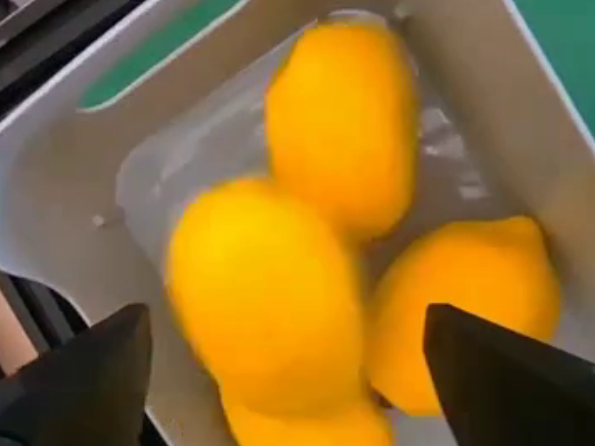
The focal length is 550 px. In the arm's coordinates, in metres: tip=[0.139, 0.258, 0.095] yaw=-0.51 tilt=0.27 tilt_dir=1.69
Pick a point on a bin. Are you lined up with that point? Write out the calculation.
Bin: at (573, 187)
Where the gripper would land: (302, 295)
Error right in the picture ≈ 0.065 m
Error up in the picture ≈ 0.029 m
Picture right, in the arm's axes = (cos(yaw), sin(yaw)) = (cos(-0.51), sin(-0.51)) = (0.873, -0.488)
Picture up, in the arm's axes = (-sin(yaw), cos(yaw)) = (0.488, 0.873)
Move = error right × picture right + error up × picture up = 0.065 × (0.873, -0.488) + 0.029 × (0.488, 0.873) = (0.071, -0.006) m
Target = tip + move = (0.139, 0.258) + (0.071, -0.006) = (0.210, 0.252) m
Distance to move = √(0.071² + (-0.006)²) = 0.071 m
Lined up (within 0.02 m)? 0.071 ≥ 0.02, so no
